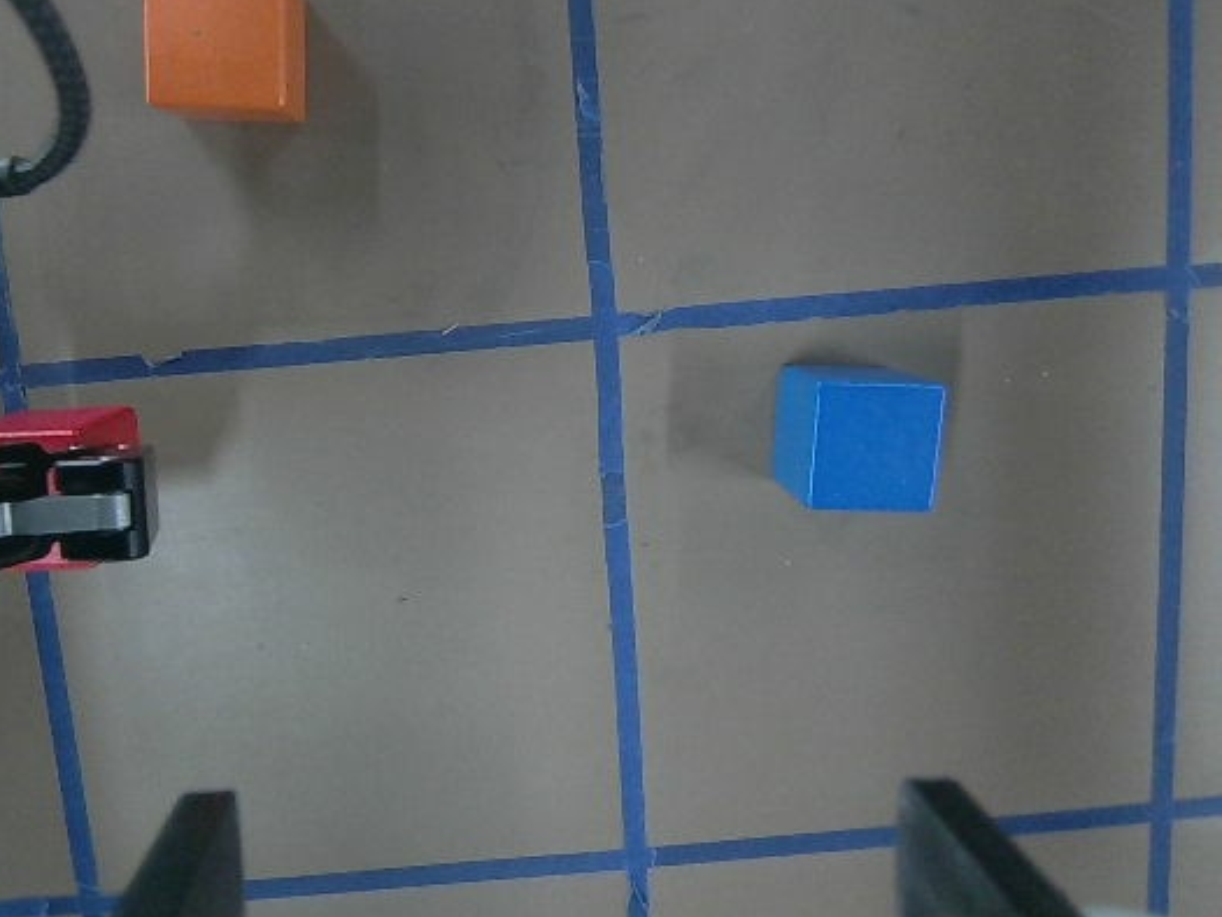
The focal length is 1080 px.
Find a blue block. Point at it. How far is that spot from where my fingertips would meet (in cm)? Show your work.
Where the fingertips would meet: pixel (561, 808), depth ~ 16.0 cm
Blue block: pixel (857, 448), depth ~ 40.3 cm
Ahead = object depth - fingertip depth = 40.3 - 16.0 = 24.3 cm
Right of the fingertips ~ 12.8 cm
Down from the fingertips ~ -4.7 cm
Straight-line distance = sqrt(ahead**2 + right**2 + down**2) = sqrt(24.3**2 + 12.8**2 + (-4.7)**2) = 27.9 cm
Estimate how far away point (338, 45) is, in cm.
42.5
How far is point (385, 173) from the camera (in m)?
0.433
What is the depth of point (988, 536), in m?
0.461
